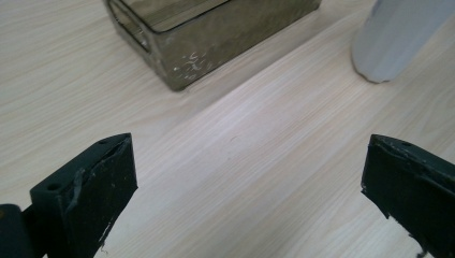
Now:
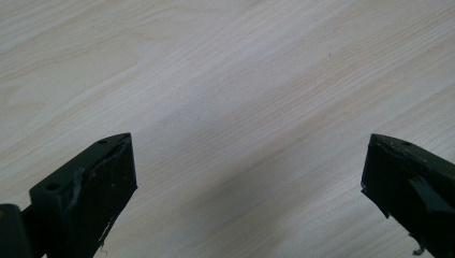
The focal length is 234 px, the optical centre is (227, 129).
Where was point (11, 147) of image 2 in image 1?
out of view
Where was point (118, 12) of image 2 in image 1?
[66, 145]
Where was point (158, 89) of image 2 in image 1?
hidden
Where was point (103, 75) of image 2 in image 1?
hidden
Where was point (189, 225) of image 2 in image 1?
out of view
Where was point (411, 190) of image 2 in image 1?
on the gripper
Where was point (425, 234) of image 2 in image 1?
on the gripper
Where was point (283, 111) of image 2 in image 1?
[197, 208]
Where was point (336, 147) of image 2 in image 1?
[240, 233]
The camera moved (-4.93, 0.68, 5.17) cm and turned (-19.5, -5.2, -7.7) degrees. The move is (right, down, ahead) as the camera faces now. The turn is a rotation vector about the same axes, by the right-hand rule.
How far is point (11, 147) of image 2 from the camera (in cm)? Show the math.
In image 1: out of view, so can't triangulate
Depth by eye ≈ 15.9 cm
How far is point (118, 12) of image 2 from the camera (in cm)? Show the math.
In image 1: (66, 145)
Lens distortion: small
Corrected for the turn = (66, 145) rotated by (19.5, 5.2, 7.7) degrees = (93, 45)
Shift in y = 45 - 12 = 33 px
Pixels from centre = 45 - 129 = -84 px
Depth = (focal length × move down - pixels from centre × move ahead) / shift = (234 × 0.68 - (-84) × 5.17) / 33 = (159.12 - (-434.28)) / 33 = 593.4 / 33 = 18.0 cm
